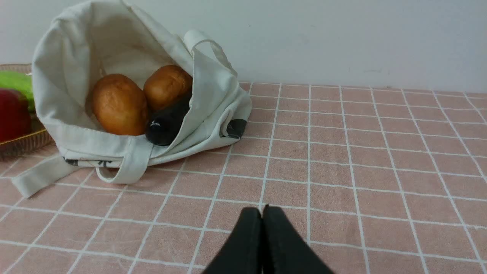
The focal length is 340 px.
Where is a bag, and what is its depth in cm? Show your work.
Position in the image: (104, 39)
Opposite edges: (35, 101), (236, 76)
Span in the image = √((236 - 35)² + (101 - 76)²) = 203 px
Physical span ≈ 22.6 cm
Depth = focal length × physical span / span in the image = 340 × 22.6 / 203 = 37.9 cm
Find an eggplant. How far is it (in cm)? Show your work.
Position in the image: (164, 124)
Opposite edges: (157, 110), (182, 122)
Span in the image = √((182 - 157)² + (122 - 110)²) = 28 px
Physical span ≈ 3.0 cm
Depth = focal length × physical span / span in the image = 340 × 3.0 / 28 = 36.4 cm
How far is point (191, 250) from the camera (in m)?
0.31
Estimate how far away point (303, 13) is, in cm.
52.5
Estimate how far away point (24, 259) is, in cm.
29.8
